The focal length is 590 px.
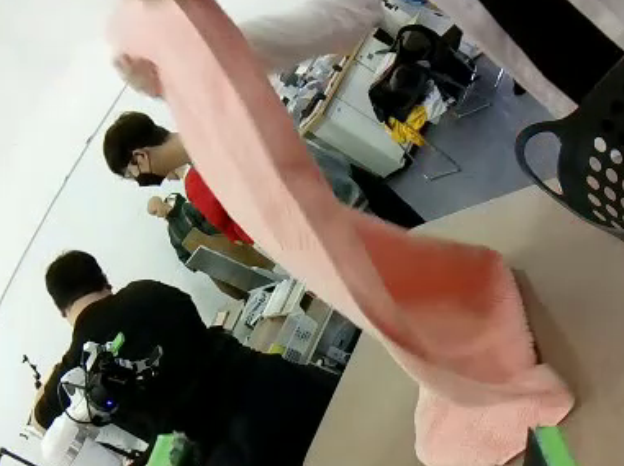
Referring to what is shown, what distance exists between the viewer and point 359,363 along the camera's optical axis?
1209mm

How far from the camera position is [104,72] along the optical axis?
175.44 inches

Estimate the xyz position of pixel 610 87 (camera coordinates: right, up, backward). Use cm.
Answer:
(27.2, 13.9, -48.7)

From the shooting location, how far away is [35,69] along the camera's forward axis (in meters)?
4.244

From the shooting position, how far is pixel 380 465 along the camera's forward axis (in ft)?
2.977

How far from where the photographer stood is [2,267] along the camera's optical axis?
4.058m

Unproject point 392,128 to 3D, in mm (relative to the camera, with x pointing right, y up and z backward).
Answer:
(560, 744, -4106)

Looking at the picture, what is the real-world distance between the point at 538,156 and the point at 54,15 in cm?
382.9

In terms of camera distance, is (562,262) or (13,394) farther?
(13,394)

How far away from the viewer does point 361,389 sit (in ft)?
3.716

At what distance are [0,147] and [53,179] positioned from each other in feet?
1.641

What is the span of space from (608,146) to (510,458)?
0.374 m

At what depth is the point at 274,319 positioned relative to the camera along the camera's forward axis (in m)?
2.901

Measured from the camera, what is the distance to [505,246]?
0.919 metres

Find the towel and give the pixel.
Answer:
(366, 277)

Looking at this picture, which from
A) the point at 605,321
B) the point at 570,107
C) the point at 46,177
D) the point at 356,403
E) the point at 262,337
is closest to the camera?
the point at 605,321

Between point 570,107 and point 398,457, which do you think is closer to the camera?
point 570,107

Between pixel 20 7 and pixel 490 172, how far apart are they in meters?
3.833
